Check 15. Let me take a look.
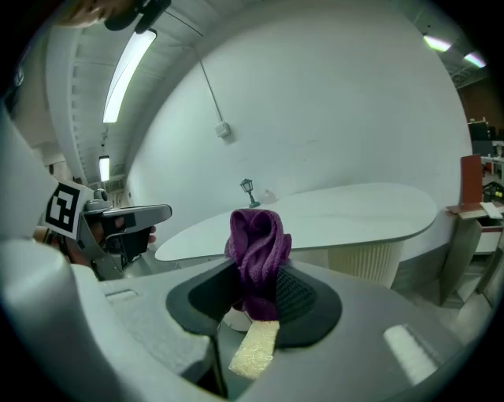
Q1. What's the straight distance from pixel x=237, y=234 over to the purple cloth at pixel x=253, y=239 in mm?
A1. 15 millimetres

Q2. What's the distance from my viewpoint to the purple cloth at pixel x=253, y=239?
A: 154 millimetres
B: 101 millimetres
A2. B: 101 millimetres

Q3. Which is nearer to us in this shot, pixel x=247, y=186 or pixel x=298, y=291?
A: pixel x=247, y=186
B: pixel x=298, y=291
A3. B: pixel x=298, y=291

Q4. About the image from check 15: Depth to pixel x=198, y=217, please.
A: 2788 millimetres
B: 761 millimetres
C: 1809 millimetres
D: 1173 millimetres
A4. D: 1173 millimetres

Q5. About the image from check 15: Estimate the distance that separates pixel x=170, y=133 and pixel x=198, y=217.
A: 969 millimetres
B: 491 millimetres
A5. A: 969 millimetres

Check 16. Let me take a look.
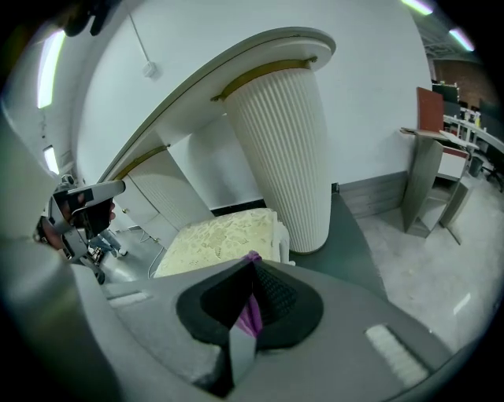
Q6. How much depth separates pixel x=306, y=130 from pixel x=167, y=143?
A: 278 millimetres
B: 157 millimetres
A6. A: 278 millimetres

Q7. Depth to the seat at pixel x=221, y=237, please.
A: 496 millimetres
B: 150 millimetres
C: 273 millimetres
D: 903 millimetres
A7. C: 273 millimetres

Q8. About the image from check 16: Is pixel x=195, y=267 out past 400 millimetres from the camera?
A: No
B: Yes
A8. A: No

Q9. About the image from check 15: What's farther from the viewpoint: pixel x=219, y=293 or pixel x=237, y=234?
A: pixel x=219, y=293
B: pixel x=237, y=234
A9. B: pixel x=237, y=234

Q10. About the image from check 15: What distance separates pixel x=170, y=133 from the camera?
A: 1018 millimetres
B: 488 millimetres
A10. A: 1018 millimetres

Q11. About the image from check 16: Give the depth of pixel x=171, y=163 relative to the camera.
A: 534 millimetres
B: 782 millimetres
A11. A: 534 millimetres

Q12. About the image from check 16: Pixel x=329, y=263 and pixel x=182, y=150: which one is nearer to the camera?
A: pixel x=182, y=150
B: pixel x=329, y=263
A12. B: pixel x=329, y=263

